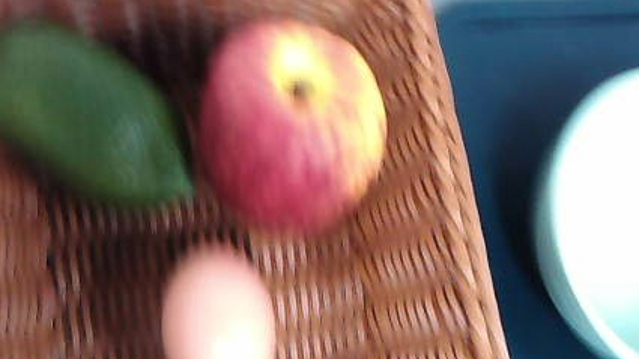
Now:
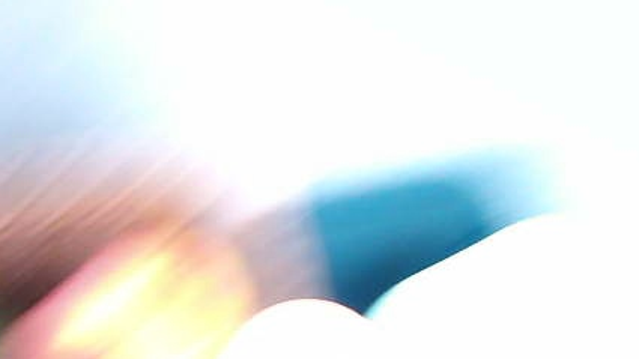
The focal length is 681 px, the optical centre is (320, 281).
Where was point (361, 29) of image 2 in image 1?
out of view
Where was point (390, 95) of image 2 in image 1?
out of view
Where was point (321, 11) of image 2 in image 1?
out of view
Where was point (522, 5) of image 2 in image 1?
out of view
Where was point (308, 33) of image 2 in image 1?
out of view
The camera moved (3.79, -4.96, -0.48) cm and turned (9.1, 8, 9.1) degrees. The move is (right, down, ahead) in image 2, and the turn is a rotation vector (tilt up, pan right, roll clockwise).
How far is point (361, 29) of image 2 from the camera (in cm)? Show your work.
Match in image 1: out of view, so can't triangulate
Depth by eye ~ 44.6 cm
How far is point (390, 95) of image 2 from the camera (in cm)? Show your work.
Match in image 1: out of view, so can't triangulate
Depth by eye ~ 43.6 cm
